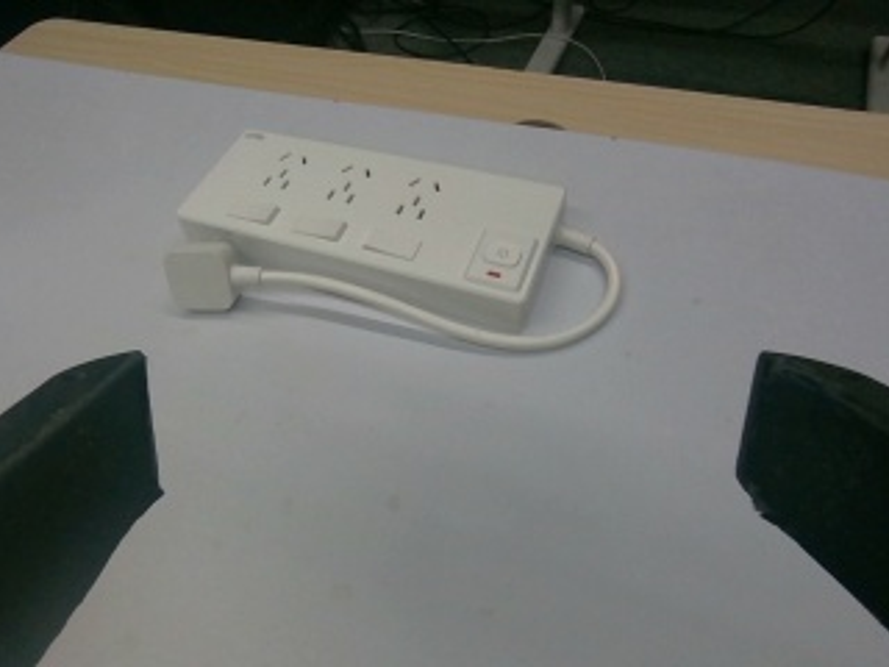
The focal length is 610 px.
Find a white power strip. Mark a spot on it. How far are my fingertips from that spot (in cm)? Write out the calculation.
Where the fingertips would meet: at (435, 379), depth ≈ 11.2 cm
White power strip: at (420, 237), depth ≈ 32.0 cm
Forward = object depth - fingertip depth = 32.0 - 11.2 = 20.8 cm
Right of the fingertips ≈ 0.9 cm
Down from the fingertips ≈ -6.0 cm
Straight-line distance = √(forward² + right² + down²) = √(20.8² + 0.9² + (-6.0)²) = 21.7 cm
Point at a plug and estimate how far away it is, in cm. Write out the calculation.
Pixel: (198, 262)
Edge pixels: (168, 276), (229, 276)
Size in the image = 229 - 168 = 61 px
Physical size ≈ 3.4 cm
Distance = focal length · physical size / size in the image = 610 · 3.4 / 61 = 34.0 cm
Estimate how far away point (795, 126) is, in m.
0.405
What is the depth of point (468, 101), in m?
0.463
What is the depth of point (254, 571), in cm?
25.3
